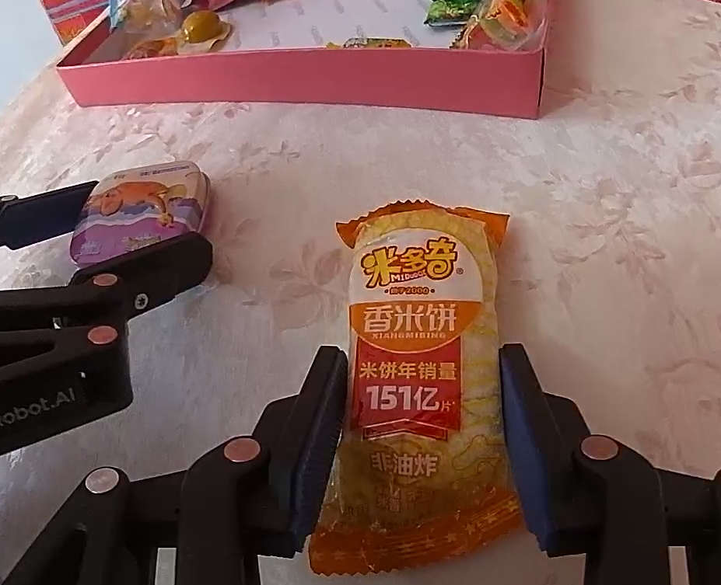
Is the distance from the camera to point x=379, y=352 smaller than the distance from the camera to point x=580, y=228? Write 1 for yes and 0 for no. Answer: 1
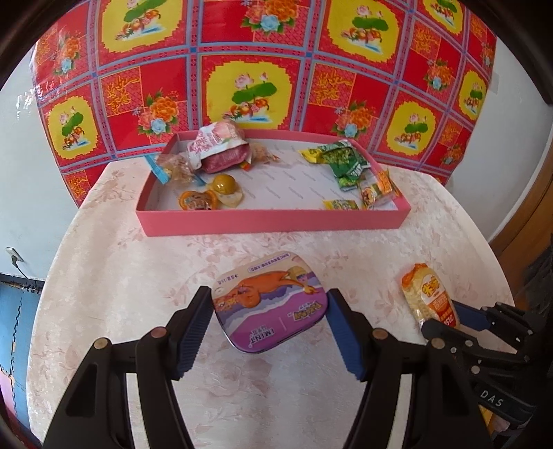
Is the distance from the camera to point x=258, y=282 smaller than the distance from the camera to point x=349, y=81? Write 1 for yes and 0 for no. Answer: 1
